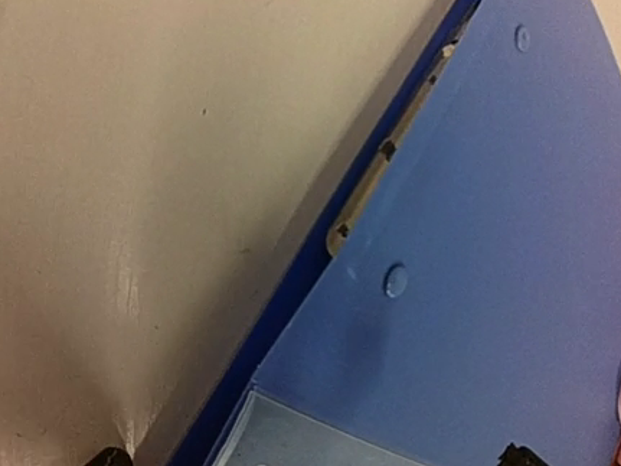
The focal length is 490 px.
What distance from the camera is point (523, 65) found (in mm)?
148

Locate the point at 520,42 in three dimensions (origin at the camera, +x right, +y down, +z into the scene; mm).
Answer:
(71, -64, 146)

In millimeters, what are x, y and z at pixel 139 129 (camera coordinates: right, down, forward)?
(-34, -20, 92)

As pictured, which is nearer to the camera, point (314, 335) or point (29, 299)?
point (29, 299)

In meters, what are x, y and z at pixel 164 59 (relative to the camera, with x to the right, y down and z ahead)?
(-0.030, -0.035, 0.092)

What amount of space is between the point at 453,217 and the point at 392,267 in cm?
2.6

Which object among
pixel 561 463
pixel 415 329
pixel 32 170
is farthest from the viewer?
pixel 561 463

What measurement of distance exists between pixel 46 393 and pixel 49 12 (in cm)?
7.5

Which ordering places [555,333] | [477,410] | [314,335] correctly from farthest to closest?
[555,333]
[477,410]
[314,335]

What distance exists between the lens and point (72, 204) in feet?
0.284

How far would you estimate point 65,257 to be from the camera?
0.285ft

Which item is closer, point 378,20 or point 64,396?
point 64,396

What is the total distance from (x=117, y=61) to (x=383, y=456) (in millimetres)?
120

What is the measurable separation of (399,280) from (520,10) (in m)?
0.102

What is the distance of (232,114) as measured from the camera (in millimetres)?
102

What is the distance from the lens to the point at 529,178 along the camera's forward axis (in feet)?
0.514

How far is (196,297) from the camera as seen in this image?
10.3 centimetres

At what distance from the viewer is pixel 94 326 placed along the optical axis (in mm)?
91

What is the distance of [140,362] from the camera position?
0.321 feet

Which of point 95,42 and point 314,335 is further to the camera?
point 314,335

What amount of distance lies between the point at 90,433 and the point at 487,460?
0.141 metres

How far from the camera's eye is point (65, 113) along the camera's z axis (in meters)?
0.083

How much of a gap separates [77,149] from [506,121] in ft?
0.405
